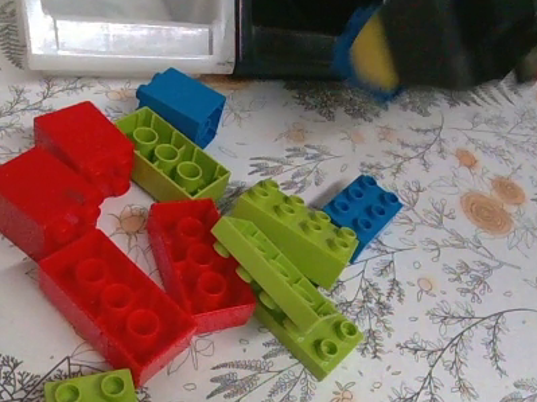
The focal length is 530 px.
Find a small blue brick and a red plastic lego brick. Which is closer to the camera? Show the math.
Small blue brick: pixel (182, 100), depth: about 29.1 cm
Red plastic lego brick: pixel (113, 304), depth: about 21.6 cm
Depths: 21.6 < 29.1
Closer to the camera: red plastic lego brick
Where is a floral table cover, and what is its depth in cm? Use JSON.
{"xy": [520, 292], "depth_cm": 32.4}
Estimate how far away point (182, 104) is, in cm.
28.8
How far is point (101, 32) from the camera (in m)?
0.29
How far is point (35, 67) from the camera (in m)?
0.29
